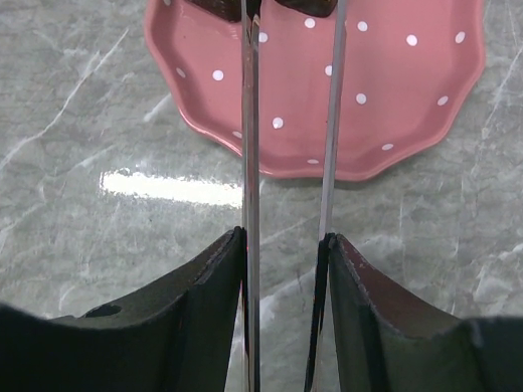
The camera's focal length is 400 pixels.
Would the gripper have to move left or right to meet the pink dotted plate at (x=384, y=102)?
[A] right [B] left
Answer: [A]
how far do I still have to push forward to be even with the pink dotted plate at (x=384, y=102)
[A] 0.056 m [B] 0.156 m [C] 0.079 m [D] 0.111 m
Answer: [D]
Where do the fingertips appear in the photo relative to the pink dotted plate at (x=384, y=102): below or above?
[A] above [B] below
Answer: [B]
